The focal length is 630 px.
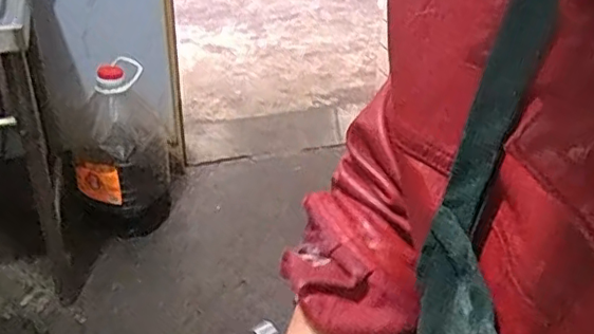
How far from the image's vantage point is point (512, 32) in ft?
0.72

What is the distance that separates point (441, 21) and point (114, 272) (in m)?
1.66

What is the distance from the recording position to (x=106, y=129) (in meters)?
1.75

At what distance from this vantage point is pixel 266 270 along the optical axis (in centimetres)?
182.0

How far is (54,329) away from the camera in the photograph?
5.347 ft

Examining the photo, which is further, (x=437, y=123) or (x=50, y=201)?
(x=50, y=201)

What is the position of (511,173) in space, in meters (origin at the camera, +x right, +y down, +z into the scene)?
(0.077, 0.002, 0.225)

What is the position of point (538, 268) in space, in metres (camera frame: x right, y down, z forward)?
(0.079, 0.033, 0.205)

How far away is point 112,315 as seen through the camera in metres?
1.66

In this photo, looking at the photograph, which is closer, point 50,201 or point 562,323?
point 562,323

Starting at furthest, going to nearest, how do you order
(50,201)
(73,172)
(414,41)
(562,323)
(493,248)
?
(73,172) > (50,201) > (414,41) > (493,248) > (562,323)

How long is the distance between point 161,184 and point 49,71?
46.8 cm

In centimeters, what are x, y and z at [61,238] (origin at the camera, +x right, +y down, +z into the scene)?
(-65.2, 19.8, 173.5)

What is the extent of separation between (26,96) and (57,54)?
0.38 metres

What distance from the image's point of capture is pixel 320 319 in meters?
0.36

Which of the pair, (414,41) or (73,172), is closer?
(414,41)

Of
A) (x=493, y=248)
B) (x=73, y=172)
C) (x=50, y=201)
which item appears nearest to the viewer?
(x=493, y=248)

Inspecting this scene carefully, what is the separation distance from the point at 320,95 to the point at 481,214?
260.4 centimetres

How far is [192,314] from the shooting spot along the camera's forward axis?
1665 mm

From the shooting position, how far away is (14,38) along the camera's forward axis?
4.108 feet

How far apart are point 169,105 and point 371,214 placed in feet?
5.51

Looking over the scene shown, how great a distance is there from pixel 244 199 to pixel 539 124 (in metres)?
1.98

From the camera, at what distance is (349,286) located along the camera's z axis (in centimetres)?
36.4
